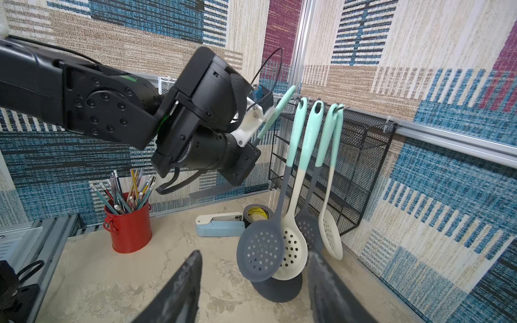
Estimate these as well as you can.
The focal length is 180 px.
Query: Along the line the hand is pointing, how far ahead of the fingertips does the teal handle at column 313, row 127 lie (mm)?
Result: 221 mm more.
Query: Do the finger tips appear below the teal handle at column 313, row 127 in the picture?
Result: Yes.
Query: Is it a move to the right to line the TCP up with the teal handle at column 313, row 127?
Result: Yes.
